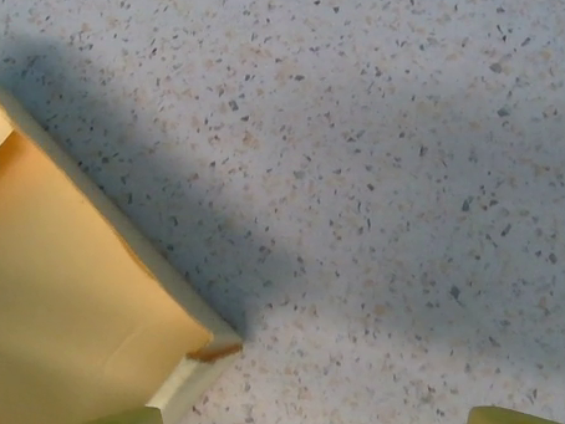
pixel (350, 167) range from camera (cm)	18
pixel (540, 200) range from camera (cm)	17
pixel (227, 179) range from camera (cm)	19
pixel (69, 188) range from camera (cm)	21
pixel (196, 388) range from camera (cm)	16
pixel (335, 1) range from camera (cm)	20
